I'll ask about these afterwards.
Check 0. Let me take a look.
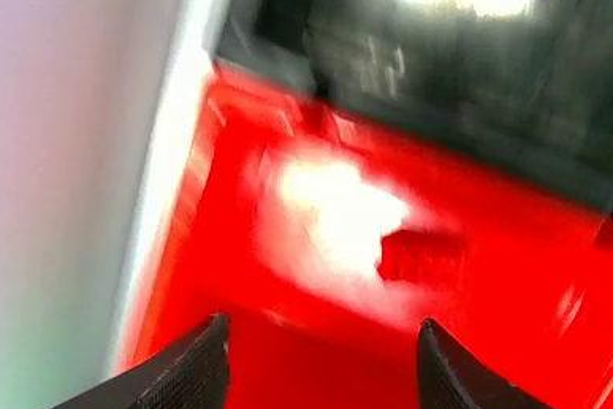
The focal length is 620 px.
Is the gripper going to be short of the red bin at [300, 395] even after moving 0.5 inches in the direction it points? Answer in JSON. {"value": true}
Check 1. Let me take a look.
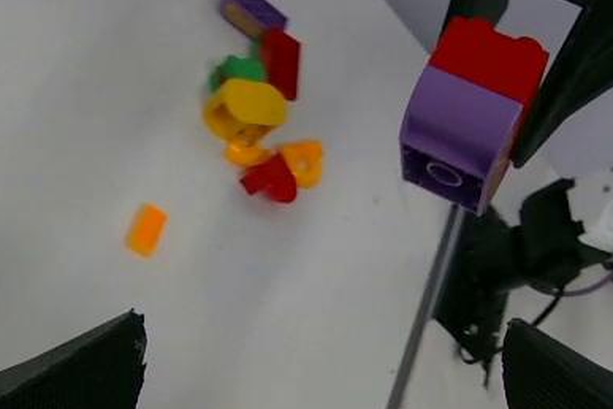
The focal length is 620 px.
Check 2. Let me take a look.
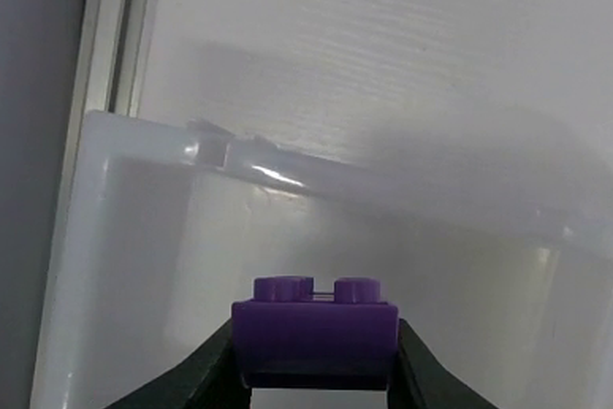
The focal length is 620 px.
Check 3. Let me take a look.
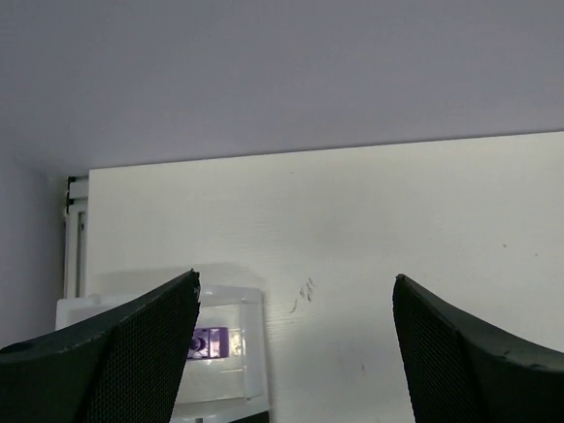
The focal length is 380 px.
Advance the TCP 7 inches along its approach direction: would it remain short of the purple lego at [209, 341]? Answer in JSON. {"value": false}
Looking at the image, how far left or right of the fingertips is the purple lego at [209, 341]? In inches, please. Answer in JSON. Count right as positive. {"right_in": -3.9}
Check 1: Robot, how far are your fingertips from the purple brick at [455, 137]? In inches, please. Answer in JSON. {"value_in": 2.9}
